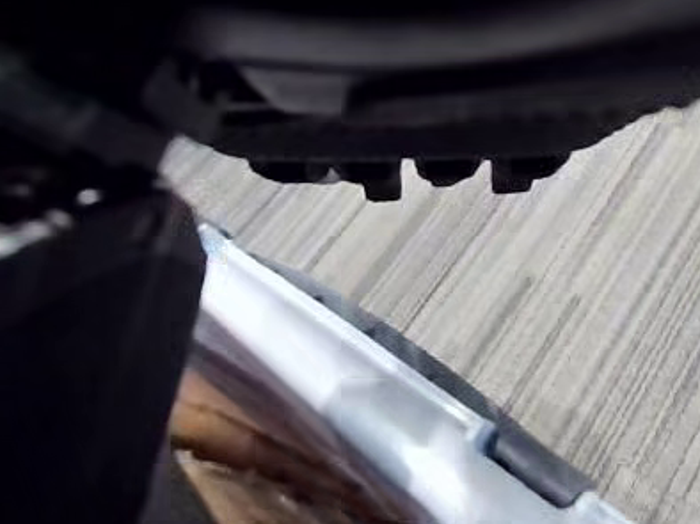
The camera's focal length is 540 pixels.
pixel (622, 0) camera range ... 42 mm
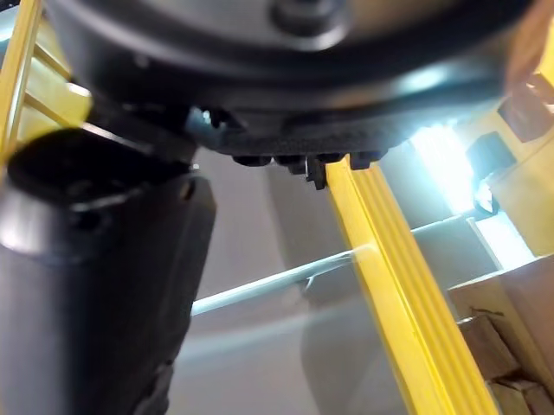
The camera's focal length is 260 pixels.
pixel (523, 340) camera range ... 466 mm
